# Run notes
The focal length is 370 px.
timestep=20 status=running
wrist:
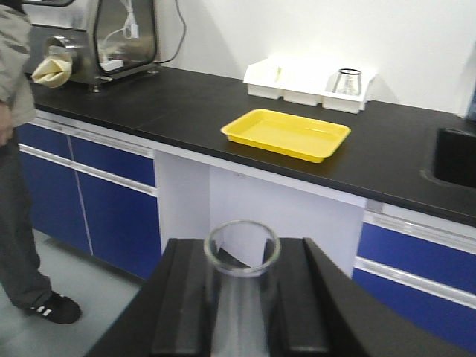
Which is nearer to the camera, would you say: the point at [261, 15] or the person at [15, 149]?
The person at [15, 149].
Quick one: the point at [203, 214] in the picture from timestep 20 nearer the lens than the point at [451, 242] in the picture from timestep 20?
Nope.
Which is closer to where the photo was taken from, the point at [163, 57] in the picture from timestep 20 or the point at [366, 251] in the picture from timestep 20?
The point at [366, 251] in the picture from timestep 20.
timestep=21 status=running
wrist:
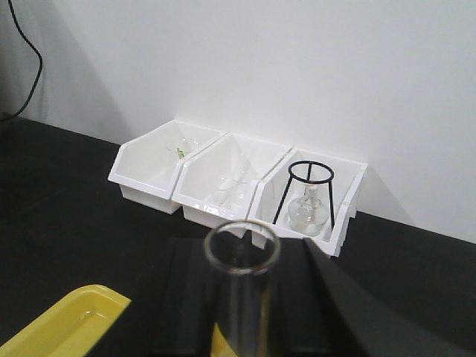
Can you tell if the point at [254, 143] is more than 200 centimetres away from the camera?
Nope.
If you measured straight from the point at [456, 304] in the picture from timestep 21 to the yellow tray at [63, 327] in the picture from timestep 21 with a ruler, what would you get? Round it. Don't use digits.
Fifty-eight centimetres.
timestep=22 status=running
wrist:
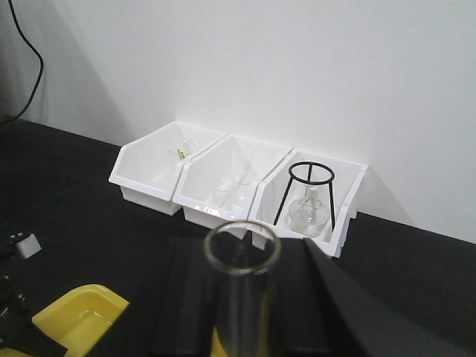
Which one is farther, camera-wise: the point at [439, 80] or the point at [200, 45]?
The point at [200, 45].
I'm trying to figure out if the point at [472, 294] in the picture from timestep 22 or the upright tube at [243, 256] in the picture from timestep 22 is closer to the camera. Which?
The upright tube at [243, 256] in the picture from timestep 22.
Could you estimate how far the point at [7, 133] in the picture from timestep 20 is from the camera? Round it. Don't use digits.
One hundred one centimetres.
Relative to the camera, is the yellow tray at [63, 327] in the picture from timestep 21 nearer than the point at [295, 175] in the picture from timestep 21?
Yep.
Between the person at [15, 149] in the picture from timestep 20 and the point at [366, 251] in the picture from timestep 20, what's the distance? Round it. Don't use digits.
One hundred thirteen centimetres.
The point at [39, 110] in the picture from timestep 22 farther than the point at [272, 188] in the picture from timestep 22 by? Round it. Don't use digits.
Forty-eight centimetres.
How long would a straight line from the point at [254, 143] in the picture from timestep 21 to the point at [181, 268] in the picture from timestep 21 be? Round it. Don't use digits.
Seventy-five centimetres.
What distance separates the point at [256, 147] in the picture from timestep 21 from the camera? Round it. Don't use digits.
Eighty-four centimetres.
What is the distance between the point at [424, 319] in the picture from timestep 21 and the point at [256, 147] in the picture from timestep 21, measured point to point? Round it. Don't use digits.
Forty-six centimetres.
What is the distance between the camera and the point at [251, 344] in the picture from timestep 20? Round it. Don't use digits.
Nine centimetres.
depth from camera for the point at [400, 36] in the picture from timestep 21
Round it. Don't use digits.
Sixty-three centimetres.
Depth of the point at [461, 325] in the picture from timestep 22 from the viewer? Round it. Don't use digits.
Fifty-four centimetres.
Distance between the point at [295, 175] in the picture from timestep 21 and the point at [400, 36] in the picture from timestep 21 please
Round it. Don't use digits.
Thirty centimetres.
